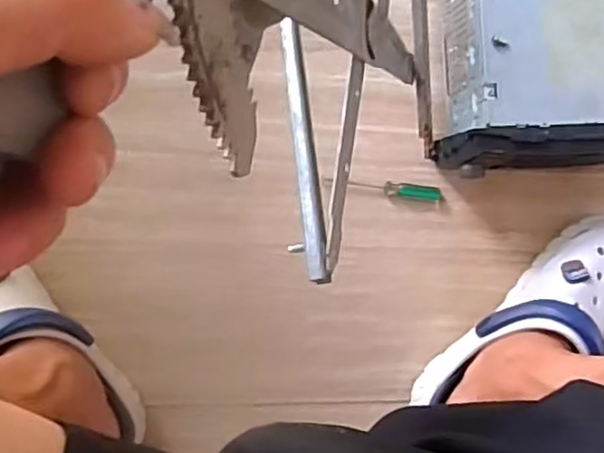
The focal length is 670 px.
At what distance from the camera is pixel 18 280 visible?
53.8cm

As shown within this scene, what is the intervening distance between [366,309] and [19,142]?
0.506 m

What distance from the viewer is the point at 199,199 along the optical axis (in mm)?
598

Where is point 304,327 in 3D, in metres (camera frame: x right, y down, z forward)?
(0.004, 0.090, 0.621)

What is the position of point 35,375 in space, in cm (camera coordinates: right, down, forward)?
(-17.6, 9.7, 46.7)

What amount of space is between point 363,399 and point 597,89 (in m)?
0.342

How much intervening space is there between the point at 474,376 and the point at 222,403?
22.2 cm

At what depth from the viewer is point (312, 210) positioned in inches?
15.20

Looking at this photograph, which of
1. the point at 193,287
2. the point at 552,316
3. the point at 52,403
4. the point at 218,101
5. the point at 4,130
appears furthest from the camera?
the point at 193,287

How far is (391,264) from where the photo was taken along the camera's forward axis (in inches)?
24.62

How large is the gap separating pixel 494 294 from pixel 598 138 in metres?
0.189

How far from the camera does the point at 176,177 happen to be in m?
0.589

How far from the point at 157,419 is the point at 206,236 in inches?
6.39

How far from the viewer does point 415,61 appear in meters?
0.552

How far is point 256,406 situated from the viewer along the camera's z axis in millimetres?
618

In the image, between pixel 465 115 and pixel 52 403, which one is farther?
pixel 465 115

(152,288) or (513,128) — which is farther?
(152,288)

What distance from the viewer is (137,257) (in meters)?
0.593

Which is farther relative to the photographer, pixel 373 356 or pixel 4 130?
pixel 373 356

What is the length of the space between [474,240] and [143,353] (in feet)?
1.036

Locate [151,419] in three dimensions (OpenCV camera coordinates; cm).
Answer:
(-12.8, 16.4, 60.4)

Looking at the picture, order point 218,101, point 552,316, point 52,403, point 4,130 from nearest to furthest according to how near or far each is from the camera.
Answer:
point 4,130, point 218,101, point 52,403, point 552,316

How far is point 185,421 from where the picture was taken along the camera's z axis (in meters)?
0.610
